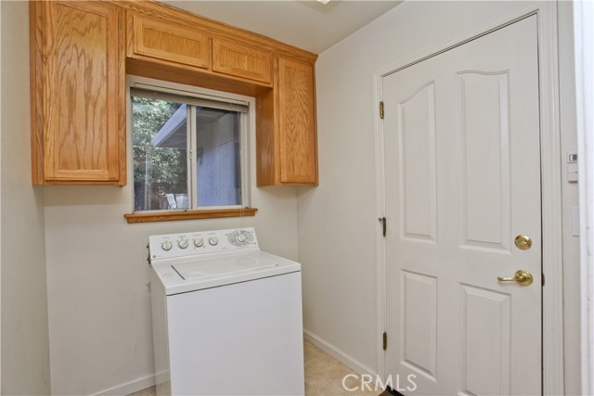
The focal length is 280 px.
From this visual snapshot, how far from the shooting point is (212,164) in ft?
7.65

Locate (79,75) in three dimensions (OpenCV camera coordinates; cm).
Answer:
(-116, -65, 152)

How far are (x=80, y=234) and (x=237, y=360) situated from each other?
1231mm

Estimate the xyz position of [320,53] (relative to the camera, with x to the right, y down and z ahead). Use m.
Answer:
(0.20, -1.20, 2.36)

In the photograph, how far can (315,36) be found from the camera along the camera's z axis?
6.95 ft

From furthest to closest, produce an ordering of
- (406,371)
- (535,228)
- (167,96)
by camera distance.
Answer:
(167,96) → (406,371) → (535,228)

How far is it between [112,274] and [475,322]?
214cm

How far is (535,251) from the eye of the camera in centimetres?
123

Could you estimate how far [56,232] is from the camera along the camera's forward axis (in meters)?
1.69

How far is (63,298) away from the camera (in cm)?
170

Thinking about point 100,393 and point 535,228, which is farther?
point 100,393

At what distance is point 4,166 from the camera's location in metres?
1.05

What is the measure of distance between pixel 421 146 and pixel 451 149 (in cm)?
17

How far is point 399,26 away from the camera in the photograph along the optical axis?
1750mm

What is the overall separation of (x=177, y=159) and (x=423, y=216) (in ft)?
5.80

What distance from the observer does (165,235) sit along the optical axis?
187 cm

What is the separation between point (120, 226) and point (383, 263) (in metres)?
1.76

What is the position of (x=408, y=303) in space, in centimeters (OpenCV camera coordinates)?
(69, 65, 176)

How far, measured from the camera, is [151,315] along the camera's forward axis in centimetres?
191

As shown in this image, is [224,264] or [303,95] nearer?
[224,264]

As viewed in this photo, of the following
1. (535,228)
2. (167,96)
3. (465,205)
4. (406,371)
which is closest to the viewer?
(535,228)

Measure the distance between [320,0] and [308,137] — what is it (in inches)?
38.8

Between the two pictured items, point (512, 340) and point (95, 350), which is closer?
point (512, 340)
